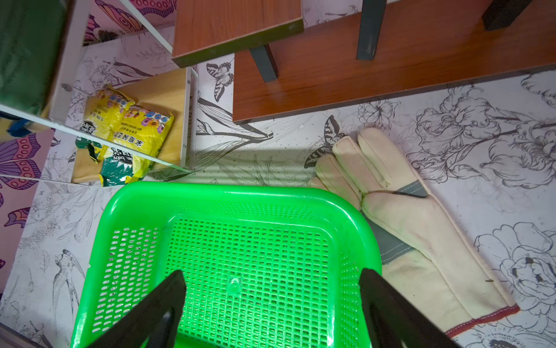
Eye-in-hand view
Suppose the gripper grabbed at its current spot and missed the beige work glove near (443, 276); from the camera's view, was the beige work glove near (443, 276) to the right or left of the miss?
right

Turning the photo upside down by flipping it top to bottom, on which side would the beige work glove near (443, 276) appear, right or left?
right

